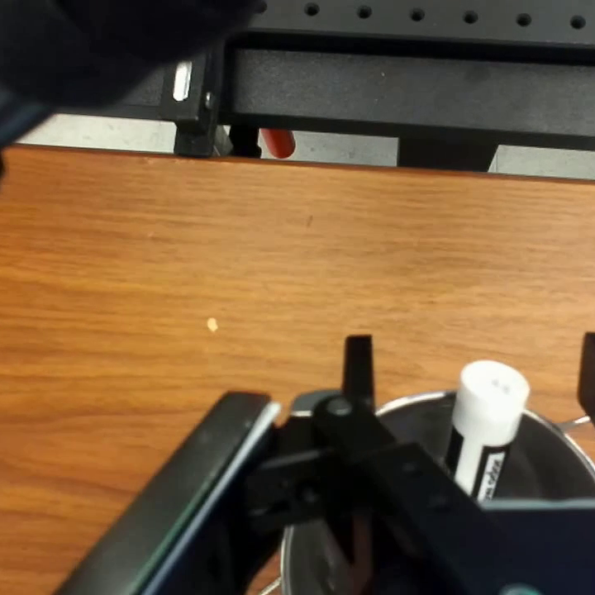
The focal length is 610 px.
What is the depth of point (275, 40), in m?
0.296
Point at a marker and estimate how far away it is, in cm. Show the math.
Pixel: (496, 389)
Endpoints: (452, 419), (512, 439)
Apparent size = √((512 - 452)² + (439 - 419)²) = 63 px
True size ≈ 1.7 cm
Depth = focal length · true size / apparent size = 610 · 1.7 / 63 = 16.5 cm
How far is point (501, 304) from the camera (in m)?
0.255
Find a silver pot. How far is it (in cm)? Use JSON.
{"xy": [550, 472], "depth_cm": 18.5}
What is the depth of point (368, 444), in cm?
10.3
